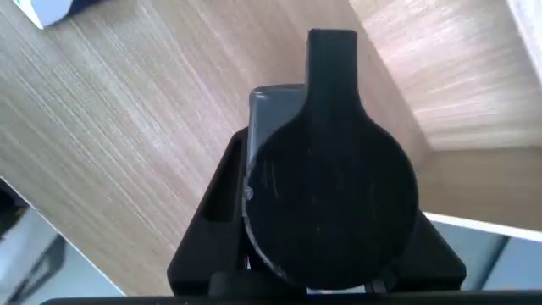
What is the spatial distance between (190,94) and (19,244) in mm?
904

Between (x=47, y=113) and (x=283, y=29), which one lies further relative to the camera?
(x=283, y=29)

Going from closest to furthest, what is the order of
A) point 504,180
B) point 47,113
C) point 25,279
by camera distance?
point 47,113 → point 504,180 → point 25,279

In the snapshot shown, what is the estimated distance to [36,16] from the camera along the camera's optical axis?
0.244 metres

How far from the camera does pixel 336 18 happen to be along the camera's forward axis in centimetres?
39.9

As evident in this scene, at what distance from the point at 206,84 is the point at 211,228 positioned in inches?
10.54

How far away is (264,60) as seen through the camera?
0.352m

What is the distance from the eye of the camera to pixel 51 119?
261 mm

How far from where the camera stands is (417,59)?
1.251ft

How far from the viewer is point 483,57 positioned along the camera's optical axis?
12.54 inches

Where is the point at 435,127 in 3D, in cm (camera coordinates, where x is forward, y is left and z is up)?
(42.5, -25.5, 3.7)

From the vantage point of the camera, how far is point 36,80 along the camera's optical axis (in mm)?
257

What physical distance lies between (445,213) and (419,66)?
0.662ft

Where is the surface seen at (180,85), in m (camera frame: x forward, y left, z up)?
(0.309, 0.100, 0.074)

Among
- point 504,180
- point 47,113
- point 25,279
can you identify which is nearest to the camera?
point 47,113

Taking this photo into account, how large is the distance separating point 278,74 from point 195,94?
11.0cm

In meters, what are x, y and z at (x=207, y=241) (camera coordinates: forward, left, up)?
(0.075, 0.017, -0.025)

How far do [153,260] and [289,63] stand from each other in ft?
0.934

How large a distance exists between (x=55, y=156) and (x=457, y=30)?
0.453m

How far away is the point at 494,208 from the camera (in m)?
0.309

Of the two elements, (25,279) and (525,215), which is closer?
(525,215)

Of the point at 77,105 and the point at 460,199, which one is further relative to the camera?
the point at 460,199

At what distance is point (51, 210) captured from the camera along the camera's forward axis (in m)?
0.259
